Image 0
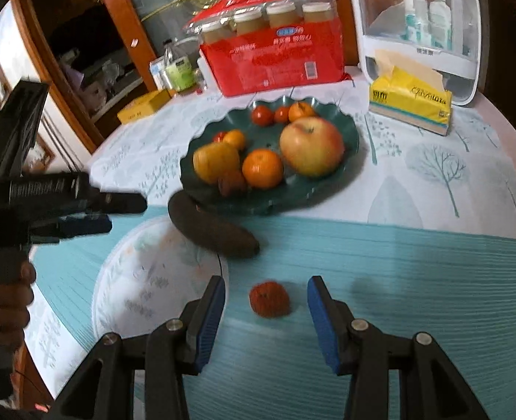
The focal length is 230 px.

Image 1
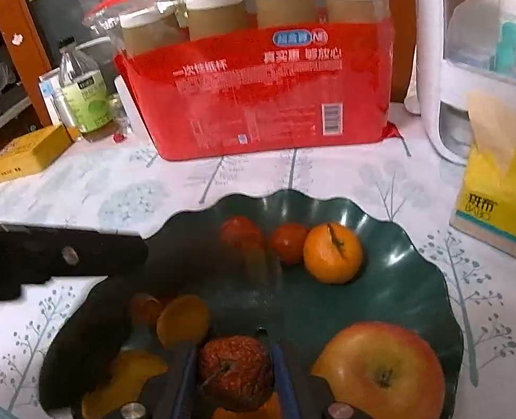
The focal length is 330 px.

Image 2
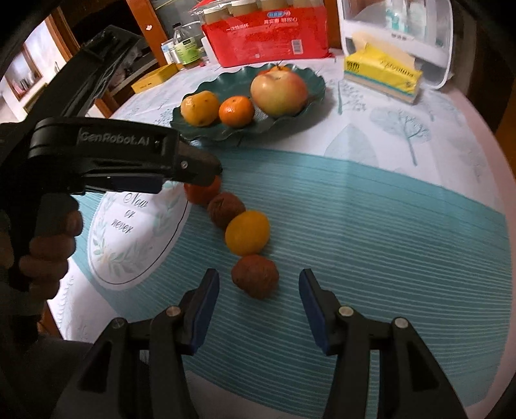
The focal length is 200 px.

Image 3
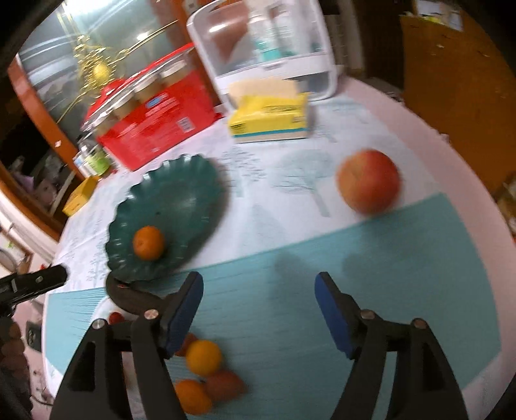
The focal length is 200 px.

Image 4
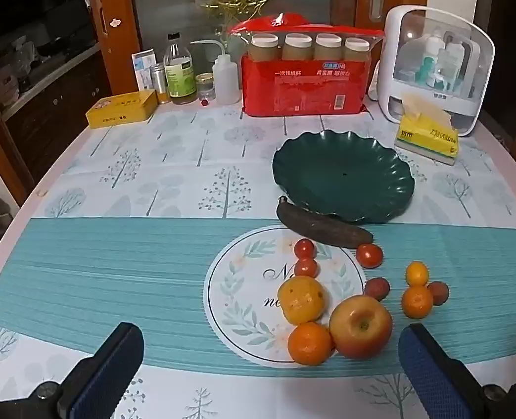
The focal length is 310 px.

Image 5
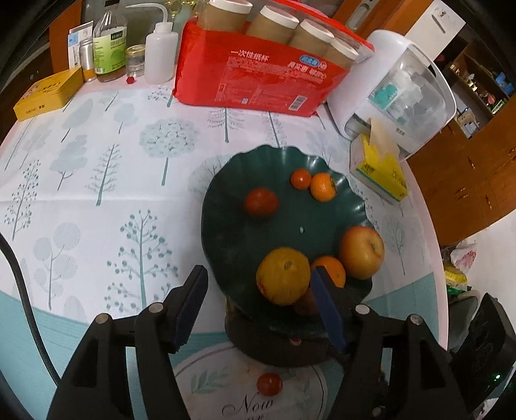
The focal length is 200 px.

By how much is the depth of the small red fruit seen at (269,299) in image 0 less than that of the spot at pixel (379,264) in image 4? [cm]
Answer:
22.5cm.
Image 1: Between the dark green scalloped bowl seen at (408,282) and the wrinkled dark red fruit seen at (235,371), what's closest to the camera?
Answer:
The wrinkled dark red fruit.
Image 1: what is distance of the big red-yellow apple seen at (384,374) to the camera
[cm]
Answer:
About 11.0cm.
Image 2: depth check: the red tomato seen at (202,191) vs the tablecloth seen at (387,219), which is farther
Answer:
The red tomato.
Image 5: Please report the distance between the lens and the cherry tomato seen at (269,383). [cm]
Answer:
About 14.5cm.
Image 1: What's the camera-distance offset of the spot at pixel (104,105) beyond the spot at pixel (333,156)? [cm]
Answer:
About 13.9cm.
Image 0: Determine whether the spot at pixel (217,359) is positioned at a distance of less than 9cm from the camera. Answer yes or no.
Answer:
No.
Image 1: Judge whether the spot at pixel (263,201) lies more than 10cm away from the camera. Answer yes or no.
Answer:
Yes.
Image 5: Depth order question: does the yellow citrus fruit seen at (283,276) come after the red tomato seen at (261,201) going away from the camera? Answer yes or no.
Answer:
No.
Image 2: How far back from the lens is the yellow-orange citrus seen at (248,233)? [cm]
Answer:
About 13.8cm.
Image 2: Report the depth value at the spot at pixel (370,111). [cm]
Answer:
About 21.2cm.
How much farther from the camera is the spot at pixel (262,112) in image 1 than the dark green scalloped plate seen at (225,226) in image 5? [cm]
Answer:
13.2cm.
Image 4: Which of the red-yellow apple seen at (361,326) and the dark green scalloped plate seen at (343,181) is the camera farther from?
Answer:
The dark green scalloped plate.
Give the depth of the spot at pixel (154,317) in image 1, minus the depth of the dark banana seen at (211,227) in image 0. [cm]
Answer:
-3.4cm.
